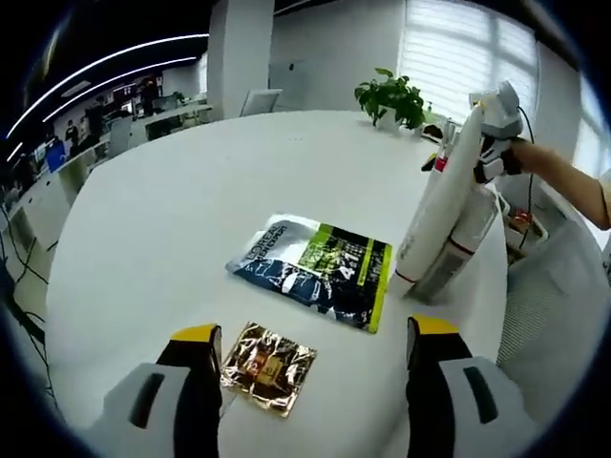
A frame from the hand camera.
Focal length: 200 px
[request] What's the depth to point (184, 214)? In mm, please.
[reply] around 256 mm
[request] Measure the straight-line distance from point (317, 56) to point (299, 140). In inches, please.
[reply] around 108.2 in
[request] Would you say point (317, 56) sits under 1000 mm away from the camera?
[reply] no
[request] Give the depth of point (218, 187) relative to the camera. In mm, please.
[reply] around 317 mm
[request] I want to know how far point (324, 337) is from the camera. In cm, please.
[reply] around 14.9 cm
